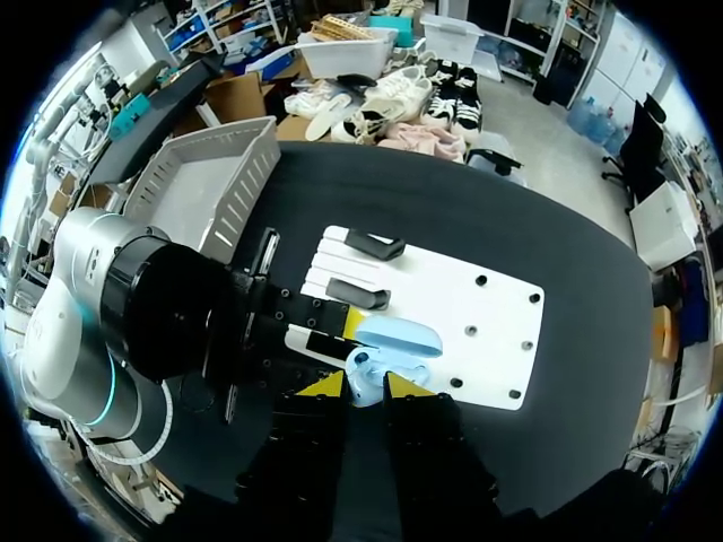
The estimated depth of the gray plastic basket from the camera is 14.2 inches.
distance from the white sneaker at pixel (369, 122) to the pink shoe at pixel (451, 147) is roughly 9.6 inches
